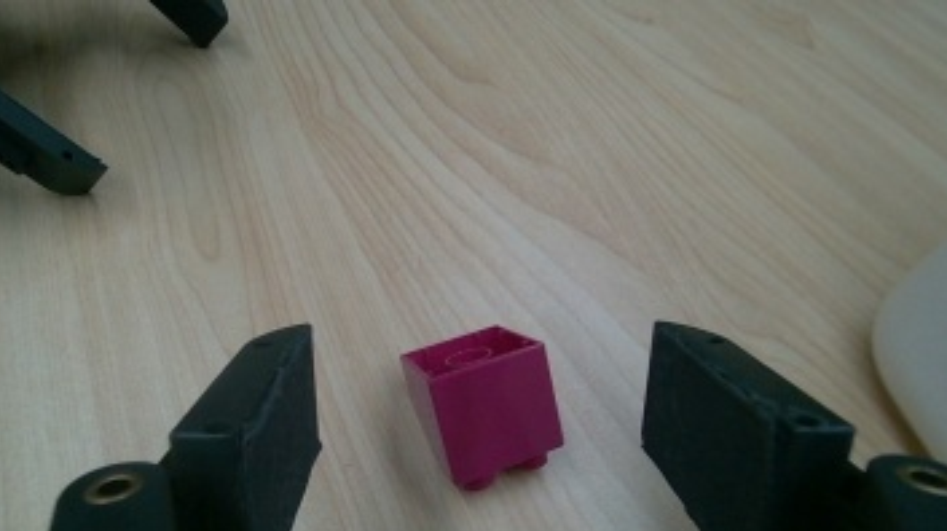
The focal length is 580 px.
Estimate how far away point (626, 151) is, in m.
0.230
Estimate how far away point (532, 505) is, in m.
0.156
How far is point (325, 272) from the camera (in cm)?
19.3
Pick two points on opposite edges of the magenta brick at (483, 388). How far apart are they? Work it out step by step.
True span ≈ 3.9 cm
Opposite edges: (467, 336), (508, 469)
Span in pixels = √((508 - 467)² + (469 - 336)²) = 139 px
